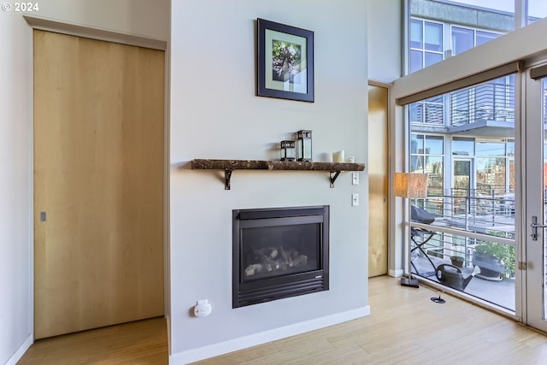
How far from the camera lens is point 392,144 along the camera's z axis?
362 centimetres

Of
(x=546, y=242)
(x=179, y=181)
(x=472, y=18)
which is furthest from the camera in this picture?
(x=472, y=18)

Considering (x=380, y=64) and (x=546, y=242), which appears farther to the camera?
(x=380, y=64)

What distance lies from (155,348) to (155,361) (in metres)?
0.17

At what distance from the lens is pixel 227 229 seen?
2.09 meters

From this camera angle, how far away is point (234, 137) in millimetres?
2121

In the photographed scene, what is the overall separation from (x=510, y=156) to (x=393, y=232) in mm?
1572

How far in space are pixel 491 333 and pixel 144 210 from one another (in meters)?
3.33

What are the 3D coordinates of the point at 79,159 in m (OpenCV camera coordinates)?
(-1.71, -0.20, 2.30)

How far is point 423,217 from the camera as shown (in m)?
3.48

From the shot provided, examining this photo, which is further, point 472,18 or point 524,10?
point 472,18

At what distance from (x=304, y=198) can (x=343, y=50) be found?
4.96 feet

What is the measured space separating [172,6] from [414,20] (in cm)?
330

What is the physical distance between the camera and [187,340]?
1938 mm

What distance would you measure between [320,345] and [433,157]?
265 cm

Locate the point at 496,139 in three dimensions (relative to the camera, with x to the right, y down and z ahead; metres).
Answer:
(2.31, -0.44, 2.71)

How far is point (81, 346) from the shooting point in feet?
6.95

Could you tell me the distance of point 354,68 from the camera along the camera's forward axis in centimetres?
261

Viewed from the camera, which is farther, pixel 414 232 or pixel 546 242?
pixel 414 232

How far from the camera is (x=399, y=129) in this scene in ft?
11.9

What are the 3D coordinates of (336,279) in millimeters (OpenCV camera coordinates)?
(598, 928, 2488)

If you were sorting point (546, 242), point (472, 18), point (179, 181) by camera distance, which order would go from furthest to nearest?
point (472, 18) > point (546, 242) > point (179, 181)

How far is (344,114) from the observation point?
255cm
